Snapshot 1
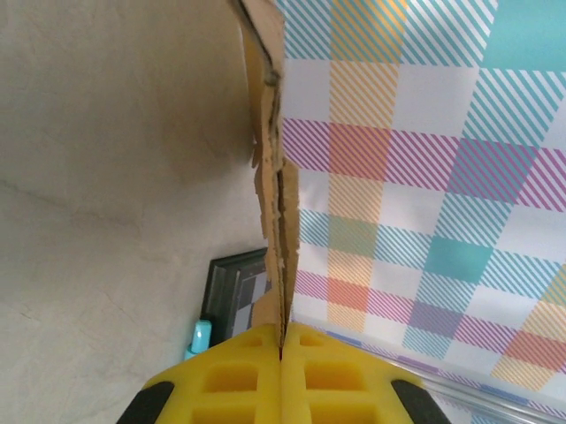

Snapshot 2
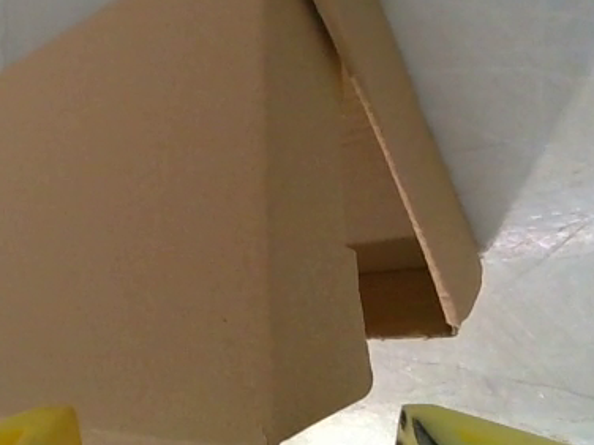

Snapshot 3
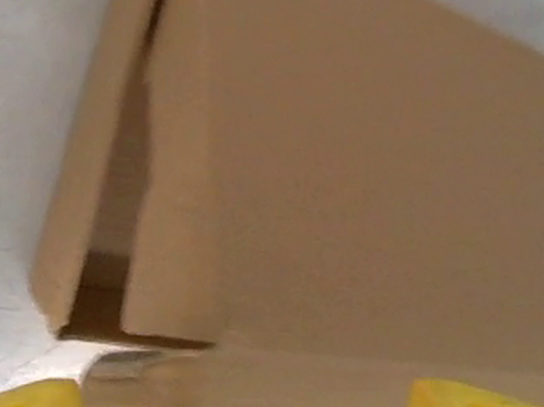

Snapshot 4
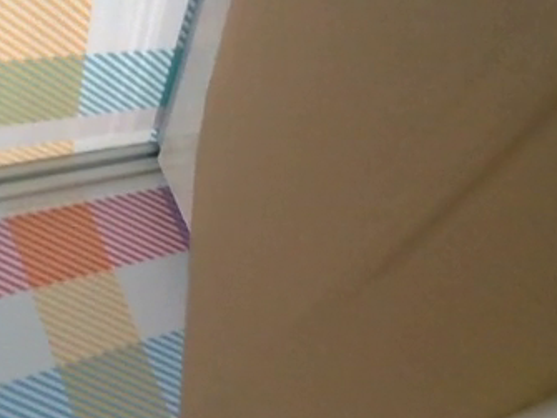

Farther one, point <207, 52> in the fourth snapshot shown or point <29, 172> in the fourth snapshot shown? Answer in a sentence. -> Of point <207, 52> in the fourth snapshot shown and point <29, 172> in the fourth snapshot shown, the more remote from the camera is point <29, 172> in the fourth snapshot shown.
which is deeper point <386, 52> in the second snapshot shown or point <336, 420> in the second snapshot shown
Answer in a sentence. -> Between point <336, 420> in the second snapshot shown and point <386, 52> in the second snapshot shown, the one that lies farther from the camera is point <336, 420> in the second snapshot shown.
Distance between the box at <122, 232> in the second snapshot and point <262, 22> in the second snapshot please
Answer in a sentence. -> The distance separating the box at <122, 232> in the second snapshot and point <262, 22> in the second snapshot is roughly 74 mm.
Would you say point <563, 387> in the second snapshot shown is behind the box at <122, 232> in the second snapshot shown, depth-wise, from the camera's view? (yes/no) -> Yes.
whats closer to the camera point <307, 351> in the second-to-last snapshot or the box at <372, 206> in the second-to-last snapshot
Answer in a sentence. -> Of point <307, 351> in the second-to-last snapshot and the box at <372, 206> in the second-to-last snapshot, nearest the camera position is point <307, 351> in the second-to-last snapshot.
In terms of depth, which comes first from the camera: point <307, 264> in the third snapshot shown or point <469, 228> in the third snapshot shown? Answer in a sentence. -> Comparing how far point <307, 264> in the third snapshot shown and point <469, 228> in the third snapshot shown are from the camera, the nearer is point <307, 264> in the third snapshot shown.
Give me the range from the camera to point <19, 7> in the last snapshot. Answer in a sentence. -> Point <19, 7> in the last snapshot is at a depth of 529 mm.
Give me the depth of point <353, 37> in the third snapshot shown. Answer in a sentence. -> Along the camera's viewing axis, point <353, 37> in the third snapshot shown is 221 mm out.
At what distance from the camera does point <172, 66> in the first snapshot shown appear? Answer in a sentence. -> Point <172, 66> in the first snapshot shown sits 301 mm from the camera.
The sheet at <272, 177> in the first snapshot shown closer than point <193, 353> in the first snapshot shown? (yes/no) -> Yes.
